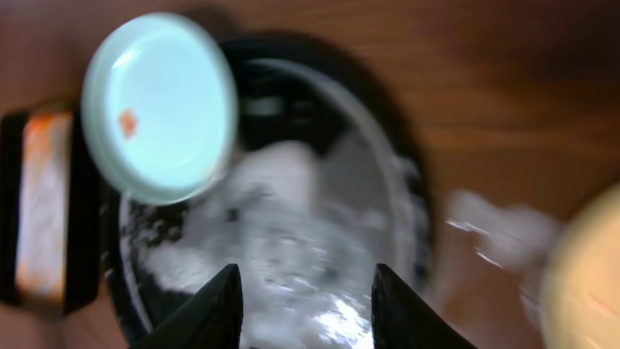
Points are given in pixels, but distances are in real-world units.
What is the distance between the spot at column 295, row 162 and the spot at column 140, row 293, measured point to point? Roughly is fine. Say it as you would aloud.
Ten inches
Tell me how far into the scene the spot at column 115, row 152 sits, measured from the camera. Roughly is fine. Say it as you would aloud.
Fifteen inches
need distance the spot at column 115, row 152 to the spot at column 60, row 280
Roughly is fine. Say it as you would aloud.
Eight inches
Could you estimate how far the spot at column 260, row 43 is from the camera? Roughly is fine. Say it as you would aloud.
Twelve inches
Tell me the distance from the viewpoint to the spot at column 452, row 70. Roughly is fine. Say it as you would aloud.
Ten inches
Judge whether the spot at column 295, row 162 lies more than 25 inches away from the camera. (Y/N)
N
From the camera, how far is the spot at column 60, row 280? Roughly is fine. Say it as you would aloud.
Seventeen inches
